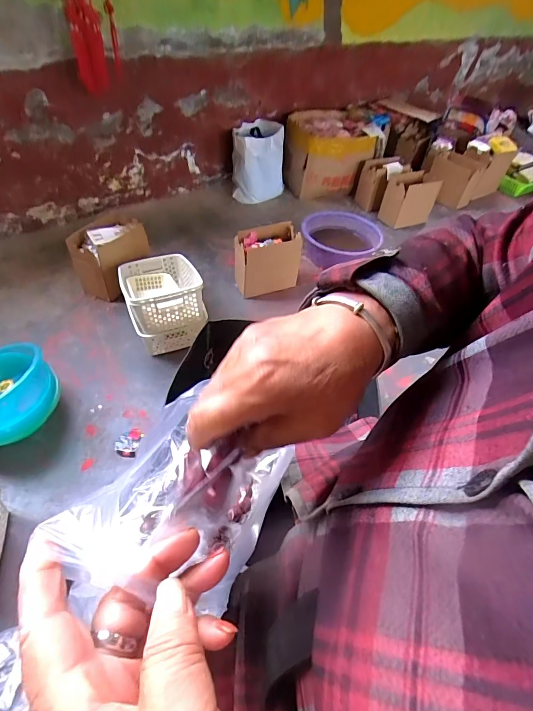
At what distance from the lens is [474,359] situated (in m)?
0.243

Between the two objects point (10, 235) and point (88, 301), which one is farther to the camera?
point (10, 235)

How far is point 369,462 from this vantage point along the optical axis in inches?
10.51

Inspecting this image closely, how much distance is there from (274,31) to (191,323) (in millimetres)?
1321

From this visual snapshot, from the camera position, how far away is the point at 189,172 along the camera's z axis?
1.681 m

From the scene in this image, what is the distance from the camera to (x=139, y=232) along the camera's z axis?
3.842 ft

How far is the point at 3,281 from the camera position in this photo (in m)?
1.229

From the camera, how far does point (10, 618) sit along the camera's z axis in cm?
63.0

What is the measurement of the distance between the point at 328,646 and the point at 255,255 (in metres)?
1.070

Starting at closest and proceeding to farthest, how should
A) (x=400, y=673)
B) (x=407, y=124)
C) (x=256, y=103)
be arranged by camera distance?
(x=400, y=673), (x=256, y=103), (x=407, y=124)

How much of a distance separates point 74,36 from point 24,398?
1.123 metres

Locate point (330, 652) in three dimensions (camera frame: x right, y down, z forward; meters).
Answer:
(0.032, 0.150, 0.190)

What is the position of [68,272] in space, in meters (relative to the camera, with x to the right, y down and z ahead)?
(-0.664, -0.278, 1.260)

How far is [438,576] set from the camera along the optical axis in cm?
16.4

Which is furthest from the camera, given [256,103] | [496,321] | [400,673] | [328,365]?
[256,103]

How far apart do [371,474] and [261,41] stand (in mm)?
1975

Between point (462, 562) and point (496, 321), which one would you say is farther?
point (496, 321)

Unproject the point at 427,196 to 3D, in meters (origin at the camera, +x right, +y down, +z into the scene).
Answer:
(0.687, -0.678, 1.603)

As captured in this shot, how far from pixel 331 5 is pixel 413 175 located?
2.583ft

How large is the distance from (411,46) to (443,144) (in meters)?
0.668

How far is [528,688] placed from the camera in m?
0.119

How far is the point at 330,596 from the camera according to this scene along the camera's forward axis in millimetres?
213
